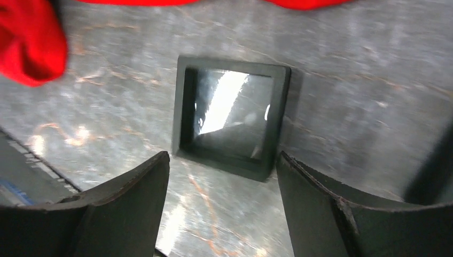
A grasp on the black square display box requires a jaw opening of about 0.07 meters.
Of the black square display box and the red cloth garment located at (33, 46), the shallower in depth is the black square display box.
